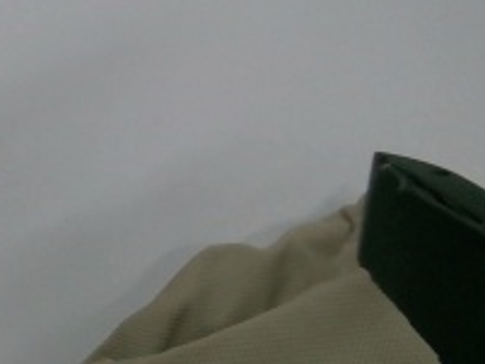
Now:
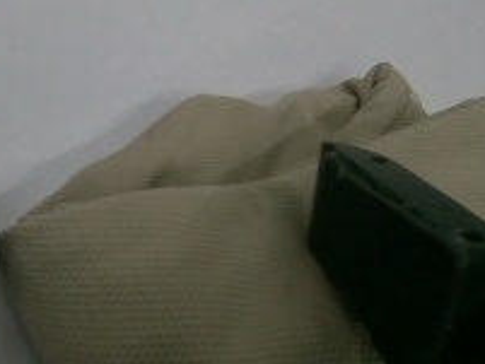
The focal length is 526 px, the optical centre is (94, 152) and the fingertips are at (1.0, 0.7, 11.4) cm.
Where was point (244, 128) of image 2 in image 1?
[253, 269]
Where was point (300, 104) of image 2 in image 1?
[297, 239]
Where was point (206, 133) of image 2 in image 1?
[219, 279]
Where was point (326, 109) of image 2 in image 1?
[322, 239]
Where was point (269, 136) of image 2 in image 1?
[275, 272]
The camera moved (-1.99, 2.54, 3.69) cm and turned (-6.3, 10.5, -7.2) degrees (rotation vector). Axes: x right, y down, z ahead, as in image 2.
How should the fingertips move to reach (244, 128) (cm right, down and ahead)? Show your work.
Same point in image 1: (253, 269)
Lens distortion: small
With the camera's turn undone = (253, 269) rotated by (6.3, -10.5, 7.2) degrees = (139, 219)
Shift in x = 139 - 244 = -105 px
Pixels from centre = 139 - 94 = 45 px
Depth = (focal length * move right - pixels from centre * move ahead) / shift = (526 * (-1.99) - 45 * 3.69) / (-105) = (-1046.74 - 166.05) / (-105) = -1212.79 / (-105) = 11.6 cm
Right of the camera = (x - centre x) * depth / focal length = (244 - 94) * 11.6 / 526 = 3.3 cm
Down from the camera = (y - centre y) * depth / focal length = (128 - 152) * 11.6 / 526 = -0.5 cm
Offset = (right, down, depth) - fingertips = (3.3, -0.5, 11.6) - (1.0, 0.7, 11.4) = (2.3, -1.2, 0.2) cm
Between the fingers? maybe
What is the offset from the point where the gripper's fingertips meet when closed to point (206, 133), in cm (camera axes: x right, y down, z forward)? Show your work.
Same point in image 1: (219, 279)
Lens distortion: small
With the camera's turn undone = (219, 279) rotated by (6.3, -10.5, 7.2) degrees = (106, 225)
Shift in x = 106 - 206 = -100 px
Pixels from centre = 106 - 94 = 12 px
Depth = (focal length * move right - pixels from centre * move ahead) / shift = (526 * (-1.99) - 12 * 3.69) / (-100) = (-1046.74 - 44.28) / (-100) = -1091.02 / (-100) = 10.9 cm
Right of the camera = (x - centre x) * depth / focal length = (206 - 94) * 10.9 / 526 = 2.3 cm
Down from the camera = (y - centre y) * depth / focal length = (133 - 152) * 10.9 / 526 = -0.4 cm
Offset = (right, down, depth) - fingertips = (2.3, -0.4, 10.9) - (1.0, 0.7, 11.4) = (1.3, -1.1, -0.5) cm
Between the fingers? maybe
